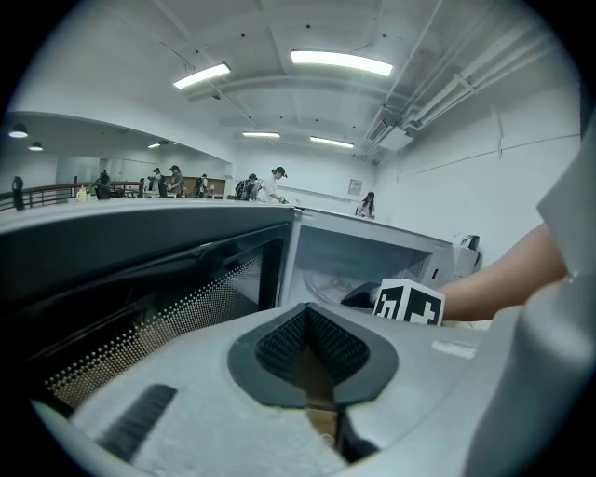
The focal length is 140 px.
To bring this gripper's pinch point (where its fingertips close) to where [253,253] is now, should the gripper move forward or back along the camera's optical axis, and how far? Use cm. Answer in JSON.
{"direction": "forward", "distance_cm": 4.6}

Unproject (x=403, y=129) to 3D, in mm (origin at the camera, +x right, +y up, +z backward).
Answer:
(1988, 2094, -2000)

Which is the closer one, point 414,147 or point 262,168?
point 414,147

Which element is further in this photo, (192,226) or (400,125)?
(400,125)

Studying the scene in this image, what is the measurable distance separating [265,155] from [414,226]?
5.066 meters

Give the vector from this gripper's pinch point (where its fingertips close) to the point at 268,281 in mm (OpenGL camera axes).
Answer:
(-61, -19, -103)

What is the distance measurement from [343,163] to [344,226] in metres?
5.227

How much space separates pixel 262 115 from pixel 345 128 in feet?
8.175

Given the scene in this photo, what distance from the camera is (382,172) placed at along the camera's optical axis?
411.7cm

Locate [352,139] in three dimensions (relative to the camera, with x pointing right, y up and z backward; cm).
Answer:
(153.8, 299.2, -368.7)

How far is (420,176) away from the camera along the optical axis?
2171 mm

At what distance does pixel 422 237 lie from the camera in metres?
0.222

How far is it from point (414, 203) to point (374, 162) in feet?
9.733

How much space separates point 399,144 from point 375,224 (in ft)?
12.395

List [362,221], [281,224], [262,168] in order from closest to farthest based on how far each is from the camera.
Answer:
[281,224], [362,221], [262,168]

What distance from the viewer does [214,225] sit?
0.077 m

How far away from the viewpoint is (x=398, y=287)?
141mm

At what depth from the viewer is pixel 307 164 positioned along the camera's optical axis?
183.41 inches

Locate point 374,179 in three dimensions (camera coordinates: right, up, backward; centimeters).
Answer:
(263.5, 208.1, -458.7)

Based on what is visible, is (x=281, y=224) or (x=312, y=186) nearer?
(x=281, y=224)

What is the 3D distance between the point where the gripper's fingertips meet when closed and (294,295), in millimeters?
240

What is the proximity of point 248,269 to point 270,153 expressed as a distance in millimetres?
5541

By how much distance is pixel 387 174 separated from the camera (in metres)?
3.665

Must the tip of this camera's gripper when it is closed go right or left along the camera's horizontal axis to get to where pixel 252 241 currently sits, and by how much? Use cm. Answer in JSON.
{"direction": "left", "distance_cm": 5.5}

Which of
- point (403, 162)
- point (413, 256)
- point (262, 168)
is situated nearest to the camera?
point (413, 256)

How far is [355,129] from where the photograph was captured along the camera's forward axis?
324.7 cm

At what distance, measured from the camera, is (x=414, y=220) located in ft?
7.411
